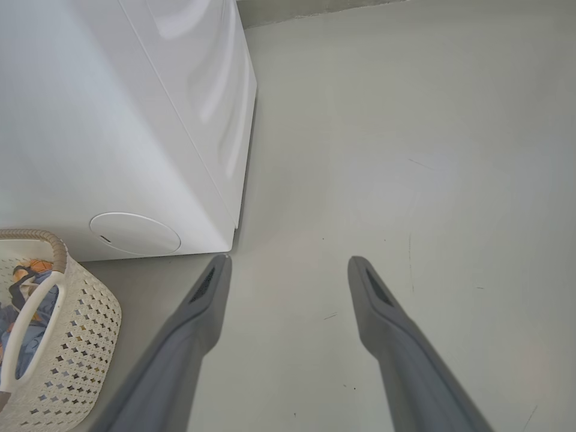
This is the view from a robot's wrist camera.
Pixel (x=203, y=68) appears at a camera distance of 14 inches.
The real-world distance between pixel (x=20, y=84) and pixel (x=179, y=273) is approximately 11 inches.
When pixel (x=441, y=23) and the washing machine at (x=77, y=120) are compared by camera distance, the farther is pixel (x=441, y=23).
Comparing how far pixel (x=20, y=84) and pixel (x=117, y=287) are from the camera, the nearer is pixel (x=20, y=84).
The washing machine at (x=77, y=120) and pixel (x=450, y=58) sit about 27 inches from each other.
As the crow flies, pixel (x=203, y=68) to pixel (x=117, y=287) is 13 inches.
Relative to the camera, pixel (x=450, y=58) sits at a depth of 25 inches.
